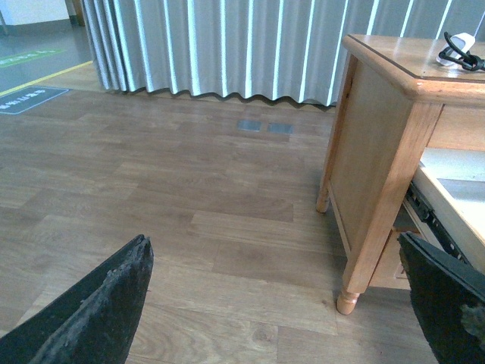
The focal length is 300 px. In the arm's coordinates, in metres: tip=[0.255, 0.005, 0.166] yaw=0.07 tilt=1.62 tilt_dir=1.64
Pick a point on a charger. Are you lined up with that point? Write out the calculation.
Charger: pixel (461, 51)
Spot straight below the gripper: below the picture
Offset right in the picture: about 0.275 m
Offset up in the picture: about 0.342 m
Picture right, in the arm's axes = (cos(yaw), sin(yaw)) = (cos(0.07), sin(0.07)) = (0.998, 0.070)
Picture up, in the arm's axes = (-sin(yaw), cos(yaw)) = (-0.070, 0.998)
Move = offset right * picture right + offset up * picture up = 0.275 * (0.998, 0.070) + 0.342 * (-0.070, 0.998) = (0.251, 0.361) m
Target = tip + move = (0.255, 0.005) + (0.251, 0.361) = (0.506, 0.366) m
Distance to move = sqrt(0.251^2 + 0.361^2) = 0.440 m
Lined up (within 0.02 m)? 0.440 >= 0.02, so no
